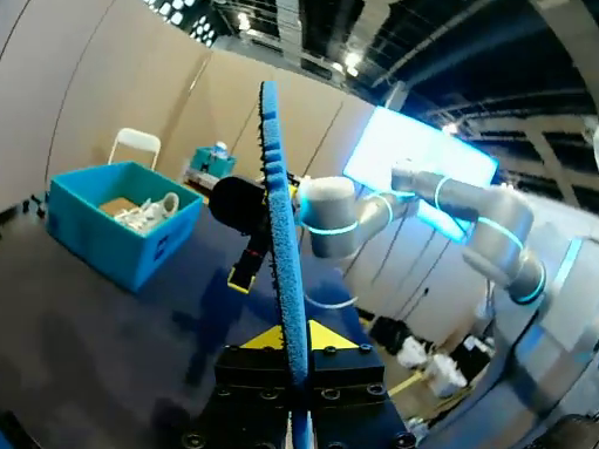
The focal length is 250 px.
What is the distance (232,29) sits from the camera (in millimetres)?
5154

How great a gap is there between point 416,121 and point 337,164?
84.8cm

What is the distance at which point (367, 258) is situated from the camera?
2.287m

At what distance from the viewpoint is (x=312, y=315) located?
2.304 feet

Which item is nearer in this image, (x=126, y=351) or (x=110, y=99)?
(x=126, y=351)

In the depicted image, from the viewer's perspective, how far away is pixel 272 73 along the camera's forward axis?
7.066 feet

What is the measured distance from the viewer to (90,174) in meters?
0.463

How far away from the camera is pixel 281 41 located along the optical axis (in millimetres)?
5176

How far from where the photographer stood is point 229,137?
7.720 ft

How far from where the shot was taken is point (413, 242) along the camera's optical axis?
217.7cm

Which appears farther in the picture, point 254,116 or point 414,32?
point 414,32

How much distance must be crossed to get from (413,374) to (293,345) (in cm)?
256.7

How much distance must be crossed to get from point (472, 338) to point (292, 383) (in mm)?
2759

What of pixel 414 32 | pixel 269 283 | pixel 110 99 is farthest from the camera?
pixel 414 32

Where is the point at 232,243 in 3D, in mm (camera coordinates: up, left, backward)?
(-68, 242, -875)

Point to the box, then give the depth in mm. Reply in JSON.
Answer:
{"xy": [121, 228], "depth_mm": 365}

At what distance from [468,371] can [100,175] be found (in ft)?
9.787

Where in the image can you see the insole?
(283,233)

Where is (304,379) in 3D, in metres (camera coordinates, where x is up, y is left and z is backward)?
(-0.053, -0.002, -0.074)
